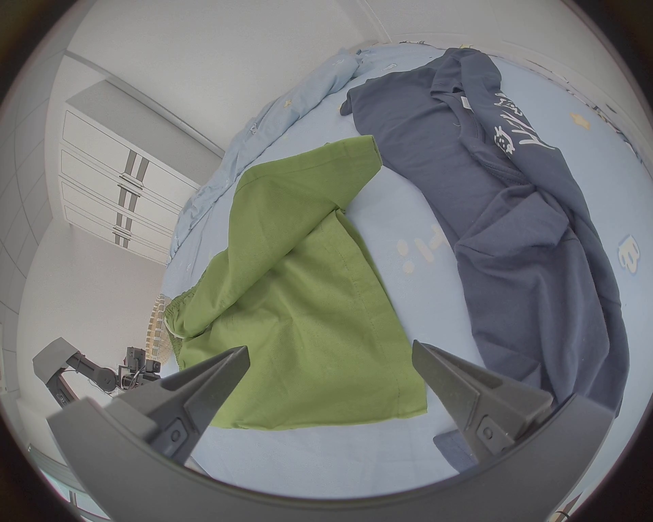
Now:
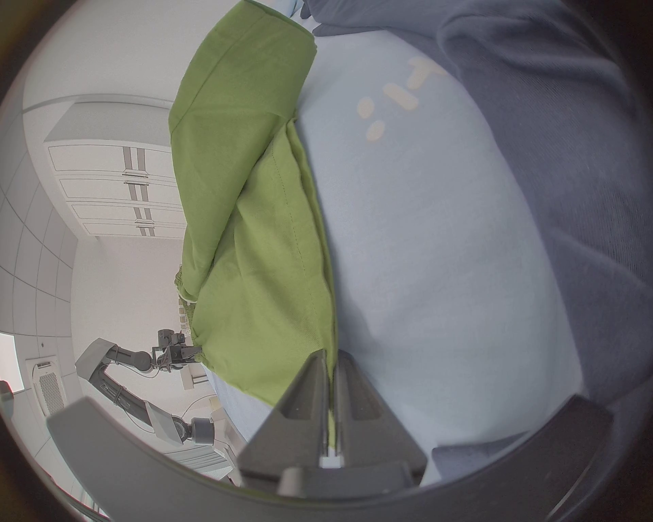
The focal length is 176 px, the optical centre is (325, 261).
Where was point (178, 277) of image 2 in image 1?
[169, 309]
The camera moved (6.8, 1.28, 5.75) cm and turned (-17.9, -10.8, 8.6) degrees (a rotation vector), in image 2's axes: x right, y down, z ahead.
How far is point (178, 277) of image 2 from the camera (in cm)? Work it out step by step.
Same point in image 1: (169, 309)
Lens distortion: too large to triangulate
Depth by eye ~ 31.7 cm
